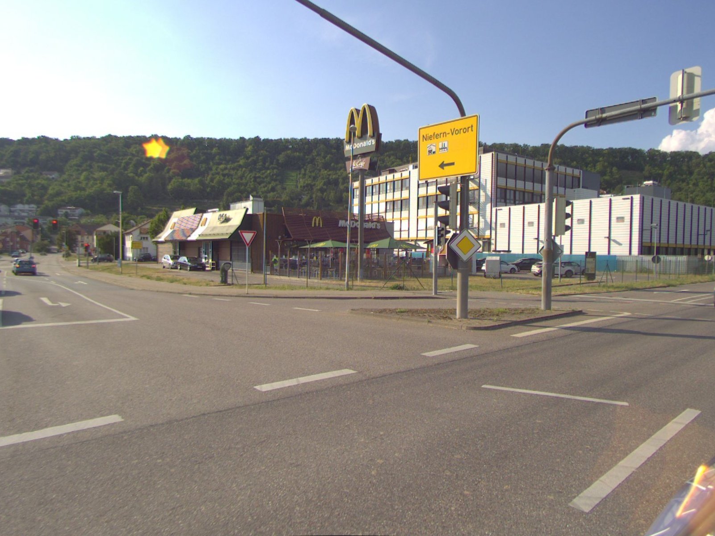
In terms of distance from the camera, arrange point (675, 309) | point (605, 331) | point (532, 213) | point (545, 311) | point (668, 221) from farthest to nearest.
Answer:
point (532, 213)
point (668, 221)
point (675, 309)
point (545, 311)
point (605, 331)

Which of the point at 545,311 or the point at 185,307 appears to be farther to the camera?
the point at 185,307

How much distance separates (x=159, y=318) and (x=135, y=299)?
7.95 meters

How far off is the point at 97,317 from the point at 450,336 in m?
9.58

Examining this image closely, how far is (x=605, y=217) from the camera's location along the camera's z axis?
5807cm

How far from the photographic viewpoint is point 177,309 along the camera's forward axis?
14.5 metres

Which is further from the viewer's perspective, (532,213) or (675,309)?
(532,213)

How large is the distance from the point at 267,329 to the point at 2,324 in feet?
21.7

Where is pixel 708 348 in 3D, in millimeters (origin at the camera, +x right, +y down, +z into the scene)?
(6165, 1357, 8016)

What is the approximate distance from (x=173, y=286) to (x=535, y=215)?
5552 cm

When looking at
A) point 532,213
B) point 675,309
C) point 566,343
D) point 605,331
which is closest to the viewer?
point 566,343

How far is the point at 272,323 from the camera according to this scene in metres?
11.1

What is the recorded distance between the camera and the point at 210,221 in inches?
1793

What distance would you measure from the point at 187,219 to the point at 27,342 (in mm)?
45457

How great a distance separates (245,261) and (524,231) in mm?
44244

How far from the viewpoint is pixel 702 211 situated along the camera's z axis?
64737 mm

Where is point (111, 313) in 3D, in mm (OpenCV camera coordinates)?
(-7537, 1336, 13337)

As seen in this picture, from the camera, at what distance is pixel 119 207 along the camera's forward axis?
43434mm

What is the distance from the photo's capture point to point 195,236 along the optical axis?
4568 cm

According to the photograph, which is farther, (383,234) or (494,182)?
(494,182)

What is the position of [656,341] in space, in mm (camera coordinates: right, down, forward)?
(5751, 1352, 8747)

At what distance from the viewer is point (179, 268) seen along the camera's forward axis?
4688 centimetres

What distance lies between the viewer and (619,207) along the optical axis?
56.7 m
